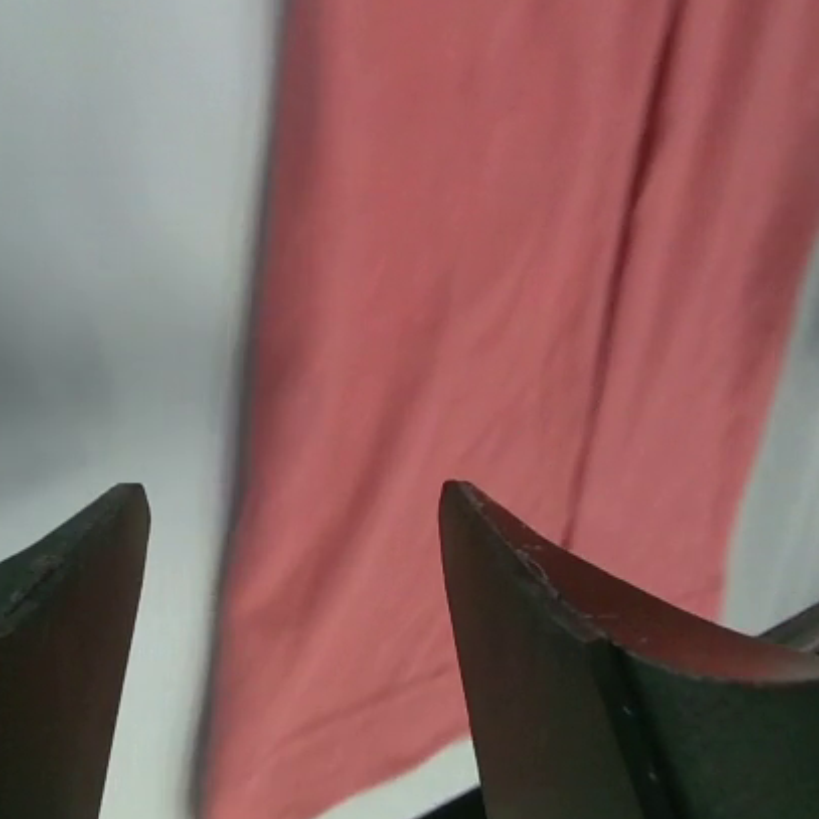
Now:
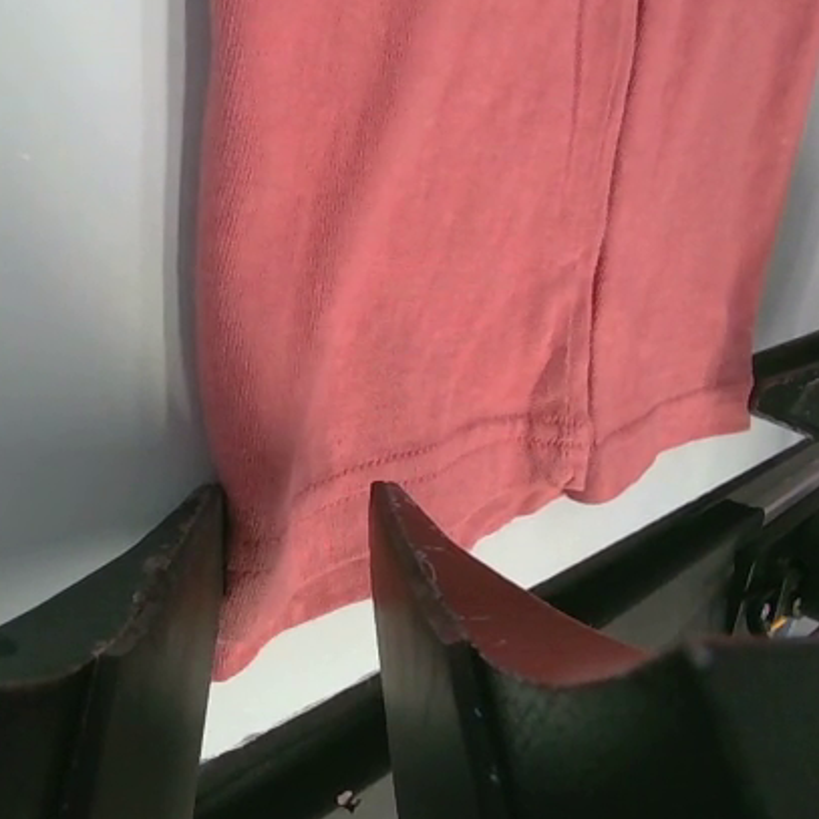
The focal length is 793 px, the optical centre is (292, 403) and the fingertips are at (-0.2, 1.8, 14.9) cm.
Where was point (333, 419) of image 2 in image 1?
[312, 696]
